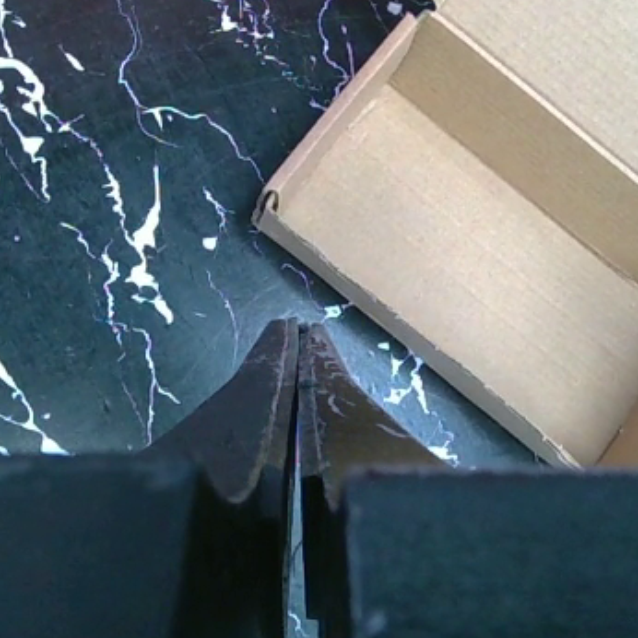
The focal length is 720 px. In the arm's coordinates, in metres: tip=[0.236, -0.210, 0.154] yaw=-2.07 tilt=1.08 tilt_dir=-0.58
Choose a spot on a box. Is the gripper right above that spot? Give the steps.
Box: at (570, 187)
Spot straight below the gripper: (245, 365)
Gap right in the picture ~ 0.130 m
Gap up in the picture ~ 0.073 m
Picture right, in the arm's axes = (cos(yaw), sin(yaw)) = (cos(-2.07), sin(-2.07)) = (-0.479, -0.878)
Picture up, in the arm's axes = (-sin(yaw), cos(yaw)) = (0.878, -0.479)
Move = gap right * picture right + gap up * picture up = 0.130 * (-0.479, -0.878) + 0.073 * (0.878, -0.479) = (0.002, -0.149) m
Goal = tip + move = (0.236, -0.210) + (0.002, -0.149) = (0.238, -0.359) m
Distance to move = sqrt(0.002**2 + (-0.149)**2) = 0.149 m
Lined up (within 0.02 m)? 0.149 >= 0.02, so no
